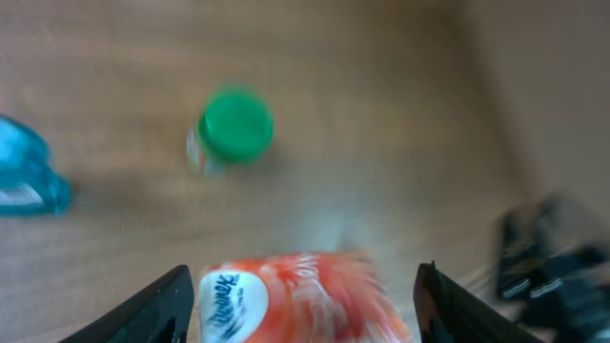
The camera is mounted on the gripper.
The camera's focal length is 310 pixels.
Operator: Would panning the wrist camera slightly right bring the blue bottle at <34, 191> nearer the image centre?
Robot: no
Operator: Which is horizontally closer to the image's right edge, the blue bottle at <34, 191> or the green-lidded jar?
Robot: the green-lidded jar
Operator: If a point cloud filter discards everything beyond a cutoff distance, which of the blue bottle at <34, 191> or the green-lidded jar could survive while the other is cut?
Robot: the blue bottle
